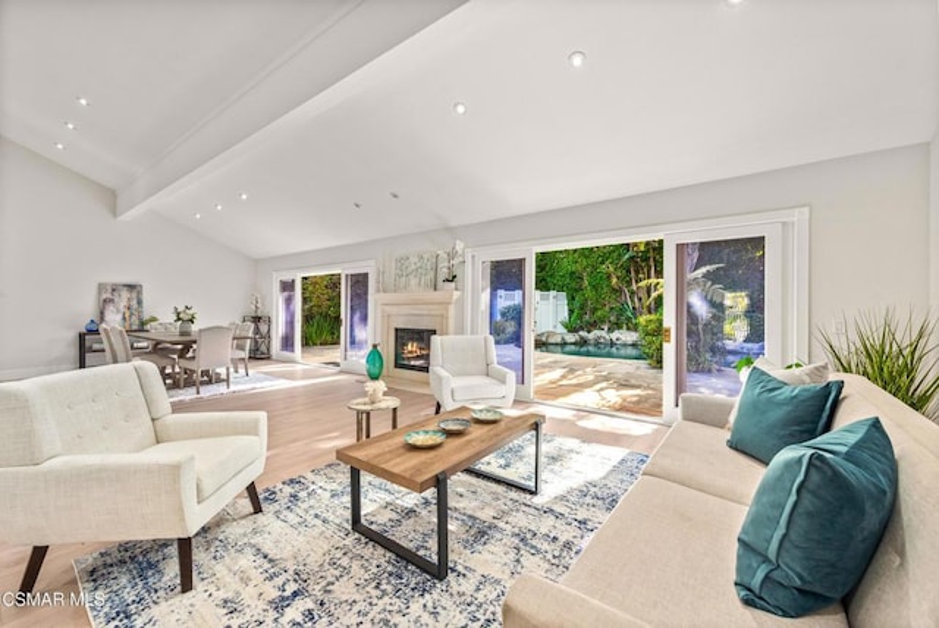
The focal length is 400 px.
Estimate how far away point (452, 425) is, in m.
2.234
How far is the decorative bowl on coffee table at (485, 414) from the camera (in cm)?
247.7
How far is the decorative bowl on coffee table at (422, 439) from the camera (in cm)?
204.1
